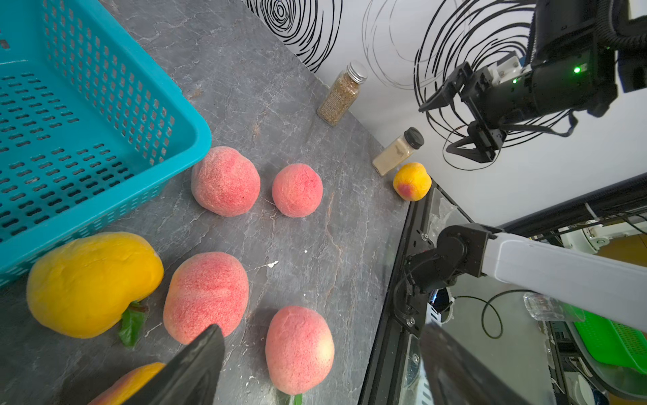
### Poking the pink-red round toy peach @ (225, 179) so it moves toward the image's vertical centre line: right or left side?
left

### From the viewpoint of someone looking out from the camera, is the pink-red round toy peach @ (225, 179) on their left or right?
left

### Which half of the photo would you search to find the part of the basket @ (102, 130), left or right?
left

